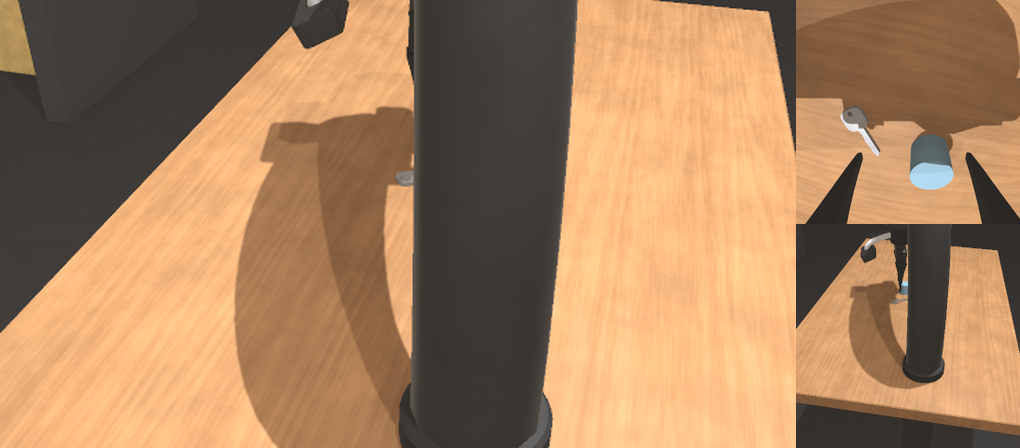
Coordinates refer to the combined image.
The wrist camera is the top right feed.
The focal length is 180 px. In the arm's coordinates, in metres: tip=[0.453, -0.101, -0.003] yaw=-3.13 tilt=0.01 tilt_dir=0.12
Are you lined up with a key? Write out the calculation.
Key: pixel (858, 125)
Going straight down, the gripper lands at: (914, 132)
Offset right in the image: about -0.043 m
Offset up in the image: about 0.008 m
Image right, in the arm's axes = (cos(yaw), sin(yaw)) = (cos(-3.13), sin(-3.13)) = (-1.000, -0.012)
Image up, in the arm's axes = (-sin(yaw), cos(yaw)) = (0.012, -1.000)
Move = offset right * image right + offset up * image up = -0.043 * (-1.000, -0.012) + 0.008 * (0.012, -1.000) = (0.043, -0.007) m
New position = tip + move = (0.453, -0.101) + (0.043, -0.007) = (0.496, -0.108) m
Distance to move = sqrt(0.043^2 + (-0.007)^2) = 0.044 m
Lined up (within 0.02 m)? 0.044 >= 0.02, so no
